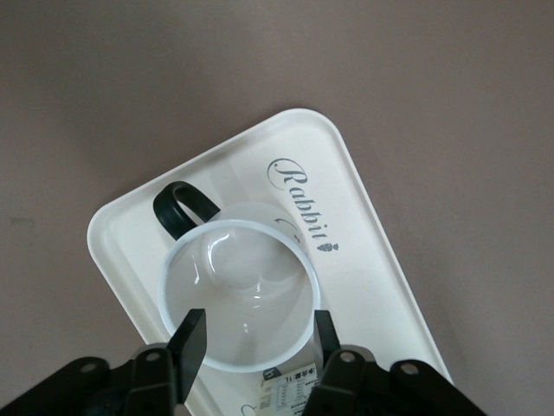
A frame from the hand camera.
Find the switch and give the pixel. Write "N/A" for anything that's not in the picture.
N/A
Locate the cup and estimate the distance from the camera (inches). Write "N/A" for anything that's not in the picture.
[239, 293], 11 in
